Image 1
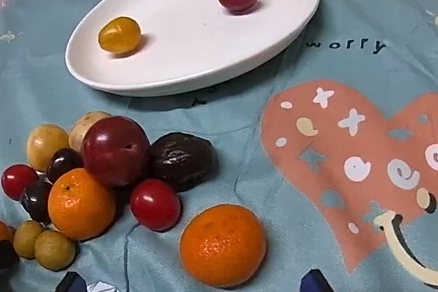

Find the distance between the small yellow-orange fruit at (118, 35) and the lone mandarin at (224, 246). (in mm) 247
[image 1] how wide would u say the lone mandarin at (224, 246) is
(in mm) 43
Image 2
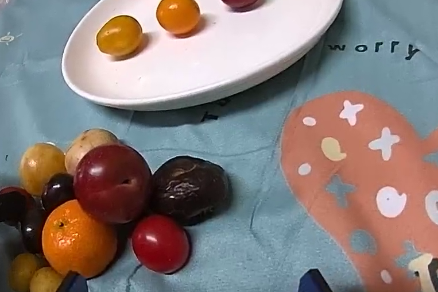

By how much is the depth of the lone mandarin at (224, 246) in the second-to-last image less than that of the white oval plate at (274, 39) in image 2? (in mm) 88
